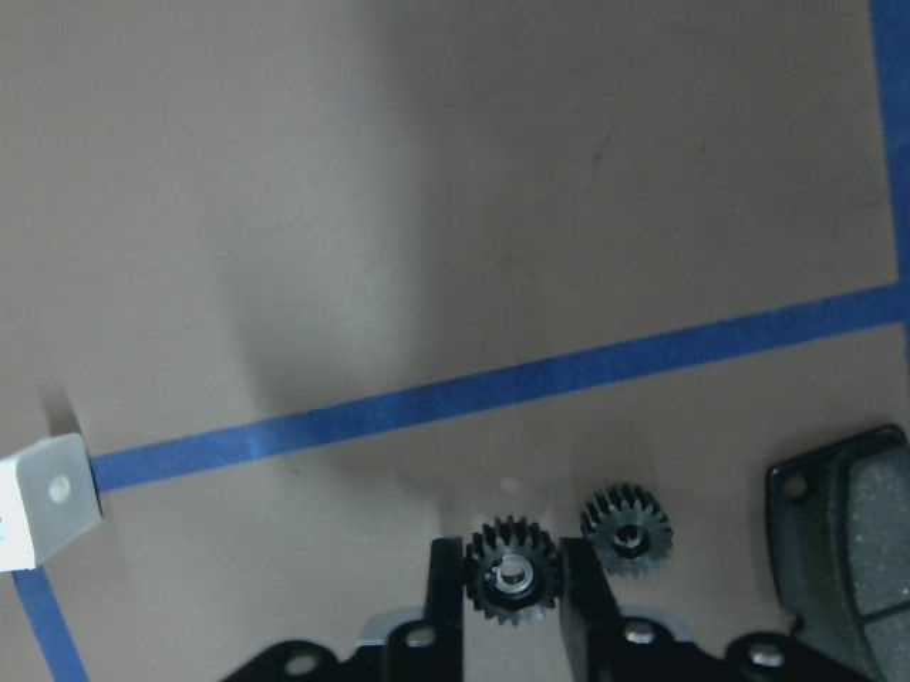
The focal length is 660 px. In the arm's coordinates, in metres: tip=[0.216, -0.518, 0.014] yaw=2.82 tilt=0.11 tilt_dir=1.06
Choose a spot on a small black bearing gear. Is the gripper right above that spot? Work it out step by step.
Small black bearing gear: at (512, 586)
Going straight down, the gripper lands at: (509, 579)
Error right in the picture ≈ 0.000 m
Error up in the picture ≈ 0.006 m
Picture right, in the arm's axes = (cos(yaw), sin(yaw)) = (cos(2.82), sin(2.82)) = (-0.949, 0.316)
Picture up, in the arm's axes = (-sin(yaw), cos(yaw)) = (-0.316, -0.949)
Move = error right · picture right + error up · picture up = 0.000 · (-0.949, 0.316) + 0.006 · (-0.316, -0.949) = (-0.002, -0.006) m
New position = tip + move = (0.216, -0.518) + (-0.002, -0.006) = (0.214, -0.524) m
Distance to move = √((-0.002)² + (-0.006)²) = 0.006 m
Lined up (within 0.02 m)? 0.006 < 0.02, so yes
